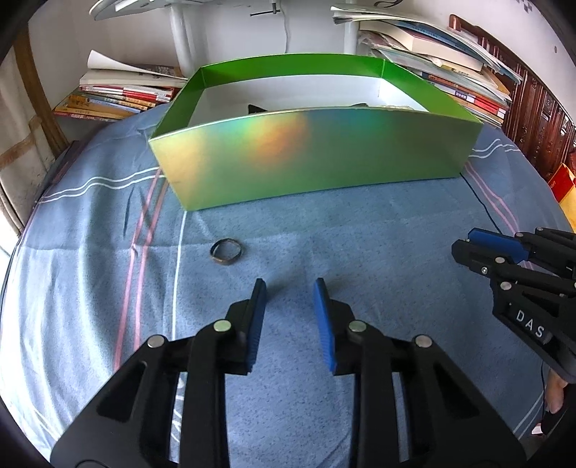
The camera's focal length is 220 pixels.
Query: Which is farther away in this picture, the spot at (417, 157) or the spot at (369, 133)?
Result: the spot at (417, 157)
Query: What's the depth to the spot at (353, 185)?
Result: 17.4 cm
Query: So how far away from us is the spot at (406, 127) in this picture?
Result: 12.9 cm
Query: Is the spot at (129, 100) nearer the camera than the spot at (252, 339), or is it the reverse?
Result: the spot at (252, 339)
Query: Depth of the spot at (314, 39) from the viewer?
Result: 36.5 cm
